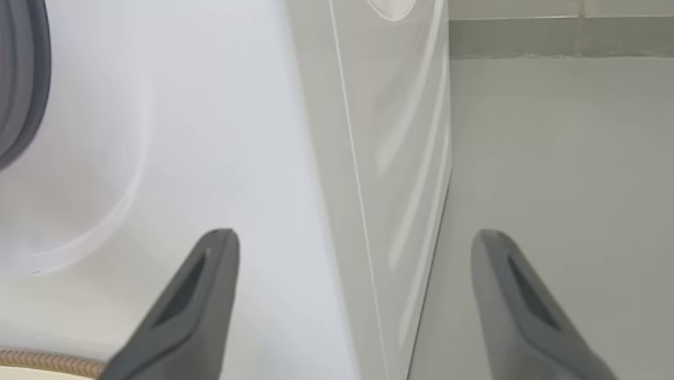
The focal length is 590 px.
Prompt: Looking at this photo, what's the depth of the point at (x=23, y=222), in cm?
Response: 39.1 cm.

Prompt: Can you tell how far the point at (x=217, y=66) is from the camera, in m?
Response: 0.243 m.

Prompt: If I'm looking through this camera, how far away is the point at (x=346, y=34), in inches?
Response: 11.3 in.

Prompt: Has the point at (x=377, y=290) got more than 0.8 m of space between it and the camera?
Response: No.

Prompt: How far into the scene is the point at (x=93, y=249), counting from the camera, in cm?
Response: 35.8 cm.

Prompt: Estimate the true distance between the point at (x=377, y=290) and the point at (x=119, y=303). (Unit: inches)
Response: 6.8 in.

